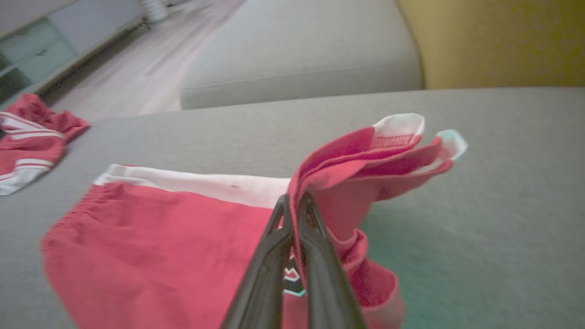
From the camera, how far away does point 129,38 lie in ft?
8.240

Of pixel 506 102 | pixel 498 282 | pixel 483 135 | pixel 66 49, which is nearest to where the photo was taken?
pixel 498 282

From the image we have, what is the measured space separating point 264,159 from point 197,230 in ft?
0.343

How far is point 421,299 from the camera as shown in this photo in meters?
0.139

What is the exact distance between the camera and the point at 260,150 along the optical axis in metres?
0.257

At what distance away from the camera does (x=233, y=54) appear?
1.711 ft

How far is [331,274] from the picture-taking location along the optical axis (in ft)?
0.207

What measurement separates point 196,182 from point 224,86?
0.376 meters

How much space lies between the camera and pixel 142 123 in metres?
0.376

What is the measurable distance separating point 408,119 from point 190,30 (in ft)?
8.707

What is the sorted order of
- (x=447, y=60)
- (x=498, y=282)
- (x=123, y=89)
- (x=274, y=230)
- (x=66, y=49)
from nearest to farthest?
(x=274, y=230), (x=498, y=282), (x=447, y=60), (x=123, y=89), (x=66, y=49)

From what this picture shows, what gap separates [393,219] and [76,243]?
0.773 ft

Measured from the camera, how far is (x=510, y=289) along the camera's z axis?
13.2cm

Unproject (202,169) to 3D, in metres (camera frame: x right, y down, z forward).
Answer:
(-0.102, -0.015, 0.254)

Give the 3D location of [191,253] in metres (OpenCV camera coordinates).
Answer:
(-0.071, 0.050, 0.157)

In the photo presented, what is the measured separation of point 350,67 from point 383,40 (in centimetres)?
10.0

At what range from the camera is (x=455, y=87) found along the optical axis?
384mm

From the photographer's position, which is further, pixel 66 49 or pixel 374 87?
pixel 66 49

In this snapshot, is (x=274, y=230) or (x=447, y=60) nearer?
(x=274, y=230)

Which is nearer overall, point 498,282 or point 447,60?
point 498,282

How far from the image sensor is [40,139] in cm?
34.7

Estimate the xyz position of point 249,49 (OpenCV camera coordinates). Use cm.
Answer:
(-9.9, -30.9, 51.6)

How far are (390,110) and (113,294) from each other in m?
0.304
